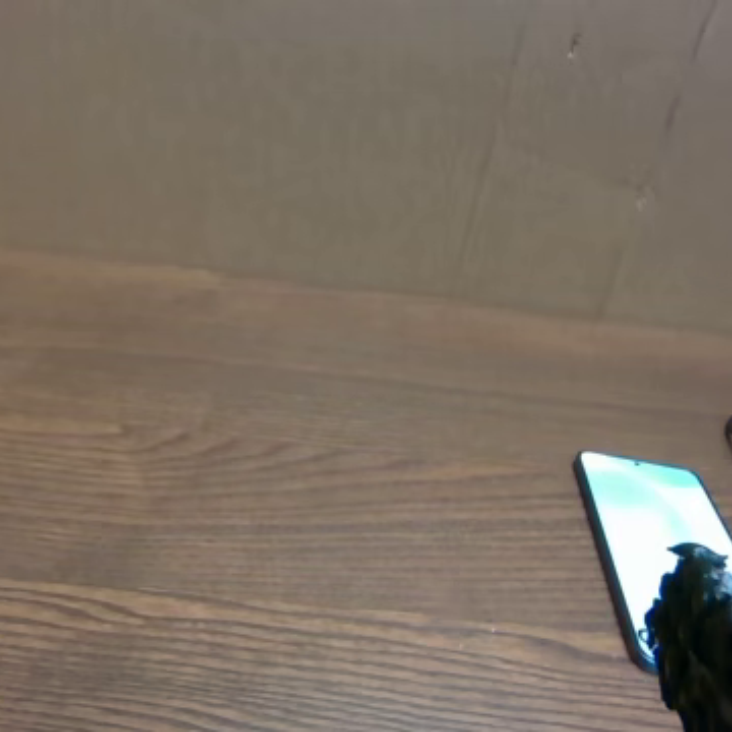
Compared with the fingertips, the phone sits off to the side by 203 millimeters to the right.
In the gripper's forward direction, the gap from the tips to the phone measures 232 millimeters.
